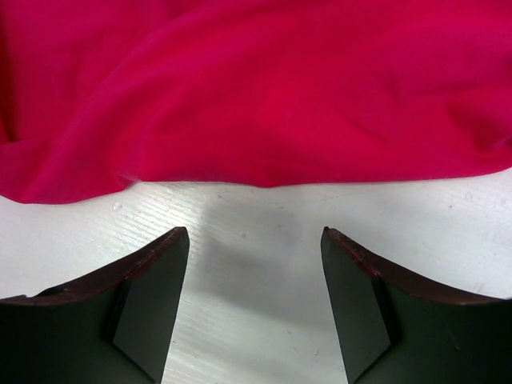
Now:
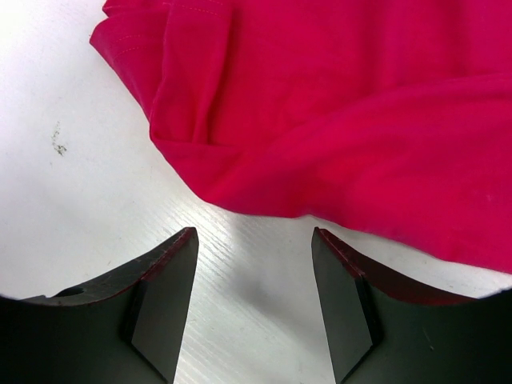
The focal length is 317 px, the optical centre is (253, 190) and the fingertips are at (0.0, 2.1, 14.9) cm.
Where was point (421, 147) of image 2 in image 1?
[203, 79]
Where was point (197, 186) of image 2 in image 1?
[10, 191]
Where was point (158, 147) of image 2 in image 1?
out of view
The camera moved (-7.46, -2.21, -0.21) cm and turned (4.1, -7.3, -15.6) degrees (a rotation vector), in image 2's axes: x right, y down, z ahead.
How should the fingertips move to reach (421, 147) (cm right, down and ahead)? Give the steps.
Same point in image 1: (203, 79)
Lens distortion: small
With the camera's turn undone = (203, 79) rotated by (-4.1, 7.3, 15.6) degrees = (272, 101)
Parallax in x = 272 - 421 = -149 px
Pixels from centre = 272 - 253 = 19 px
Depth = (focal length · move right - pixels from centre · move ahead) / parallax = (317 · (-7.46) - 19 · (-0.21)) / (-149) = (-2364.82 - (-3.99)) / (-149) = -2360.83 / (-149) = 15.8 cm
Right of the camera = (x - centre x) · depth / focal length = (421 - 253) · 15.8 / 317 = 8.4 cm
Down from the camera = (y - centre y) · depth / focal length = (147 - 190) · 15.8 / 317 = -2.1 cm
Offset = (right, down, depth) - fingertips = (8.4, -2.1, 15.8) - (0.0, 2.1, 14.9) = (8.4, -4.2, 0.9) cm
Between the fingers? no
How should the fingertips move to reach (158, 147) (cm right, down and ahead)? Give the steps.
Same point in image 1: out of view, so can't triangulate
Estimated depth ≈ 17.4 cm
Right of the camera = (x - centre x) · depth / focal length = (158 - 253) · 17.4 / 317 = -5.2 cm
Down from the camera = (y - centre y) · depth / focal length = (147 - 190) · 17.4 / 317 = -2.4 cm
Offset = (right, down, depth) - fingertips = (-5.2, -2.4, 17.4) - (0.0, 2.1, 14.9) = (-5.2, -4.5, 2.5) cm
Between the fingers? no
